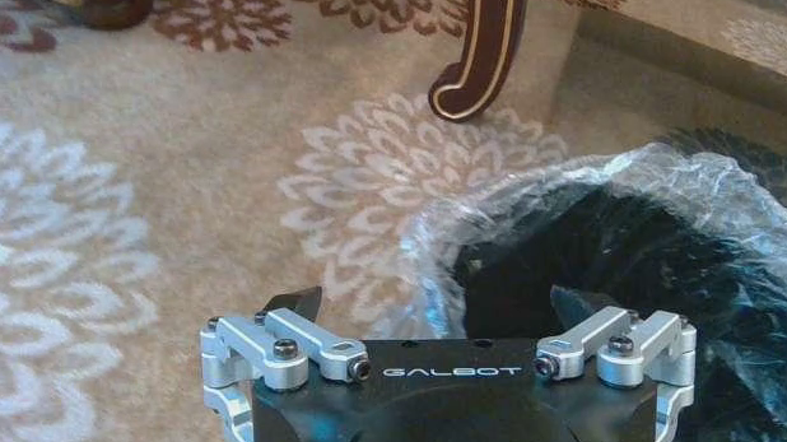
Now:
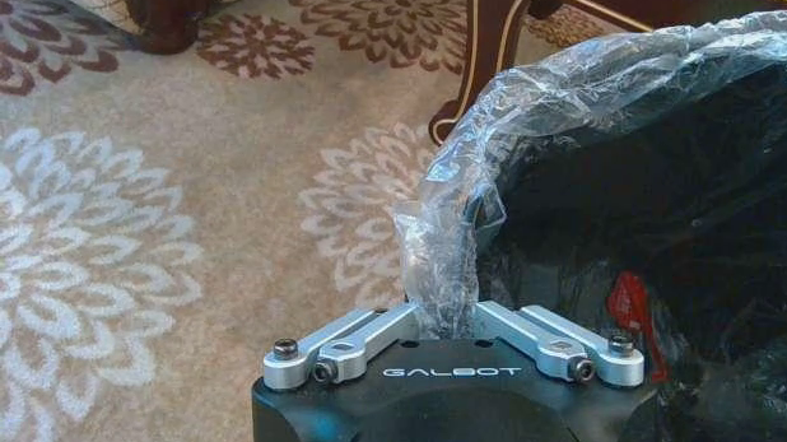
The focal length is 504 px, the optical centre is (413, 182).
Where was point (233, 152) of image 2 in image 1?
[197, 138]
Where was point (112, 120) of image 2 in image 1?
[47, 108]
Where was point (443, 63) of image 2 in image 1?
[440, 25]
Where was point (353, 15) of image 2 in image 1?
out of view
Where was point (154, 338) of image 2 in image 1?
[94, 378]
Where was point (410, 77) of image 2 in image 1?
[404, 42]
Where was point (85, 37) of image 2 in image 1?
[17, 14]
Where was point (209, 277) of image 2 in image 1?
[167, 293]
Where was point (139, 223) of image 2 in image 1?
[78, 232]
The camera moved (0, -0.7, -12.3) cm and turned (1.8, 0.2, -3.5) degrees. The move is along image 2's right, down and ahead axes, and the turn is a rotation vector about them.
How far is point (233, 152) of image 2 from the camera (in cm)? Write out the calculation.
In image 1: (197, 138)
Lens distortion: small
With the camera's turn undone = (197, 138) rotated by (-1.8, -0.2, 3.5) degrees = (198, 141)
Shift in x = 198 - 233 = -35 px
Pixels from centre = 198 - 413 = -215 px
Depth = (focal length * move right - pixels from centre * move ahead) / shift = (504 * 0 - (-215) * (-12.3)) / (-35) = (0 - 2644.5) / (-35) = -2644.5 / (-35) = 75.6 cm
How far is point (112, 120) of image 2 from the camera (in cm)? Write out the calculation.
In image 1: (47, 108)
Lens distortion: small
With the camera's turn undone = (47, 108) rotated by (-1.8, -0.2, 3.5) degrees = (51, 102)
Shift in x = 51 - 112 = -61 px
Pixels from centre = 51 - 413 = -362 px
Depth = (focal length * move right - pixels from centre * move ahead) / shift = (504 * 0 - (-362) * (-12.3)) / (-61) = (0 - 4452.6) / (-61) = -4452.6 / (-61) = 73.0 cm
